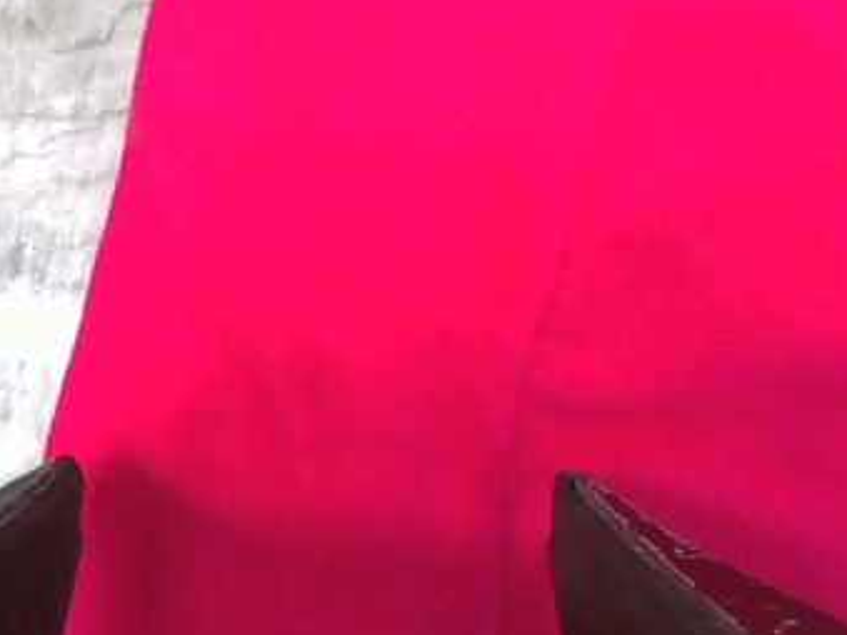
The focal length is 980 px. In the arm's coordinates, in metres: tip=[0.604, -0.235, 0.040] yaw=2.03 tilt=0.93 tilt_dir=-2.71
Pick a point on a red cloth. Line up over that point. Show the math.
Red cloth: at (635, 133)
Going straight down, the gripper lands at: (313, 488)
Gap right in the picture ≈ 0.052 m
Gap up in the picture ≈ 0.057 m
Picture right, in the arm's axes = (cos(yaw), sin(yaw)) = (cos(2.03), sin(2.03)) = (-0.443, 0.896)
Picture up, in the arm's axes = (-sin(yaw), cos(yaw)) = (-0.896, -0.443)
Move = gap right × picture right + gap up × picture up = 0.052 × (-0.443, 0.896) + 0.057 × (-0.896, -0.443) = (-0.074, 0.021) m
Target = tip + move = (0.604, -0.235) + (-0.074, 0.021) = (0.530, -0.214) m
Length of the move = √((-0.074)² + 0.021²) = 0.077 m
Lined up before moving (within 0.02 m)? 0.077 ≥ 0.02, so no
